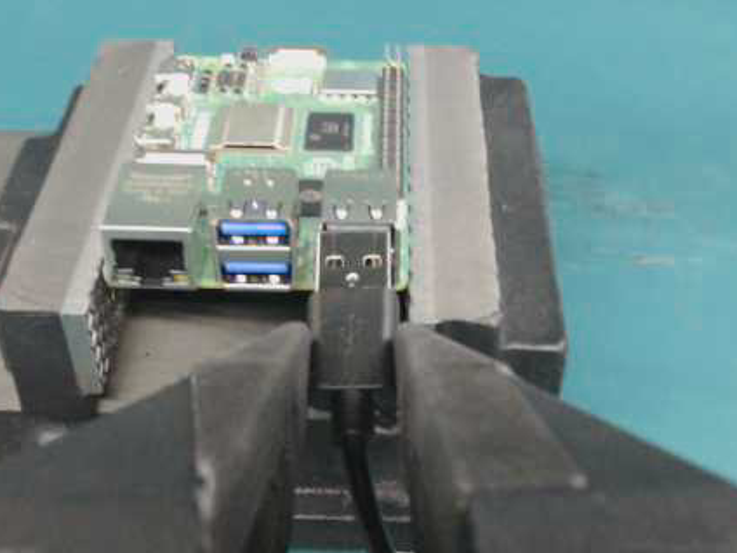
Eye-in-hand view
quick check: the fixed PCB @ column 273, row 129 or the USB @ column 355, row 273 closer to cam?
the USB
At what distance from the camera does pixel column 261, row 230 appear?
0.196 metres
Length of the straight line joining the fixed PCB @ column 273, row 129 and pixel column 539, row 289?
0.069 metres
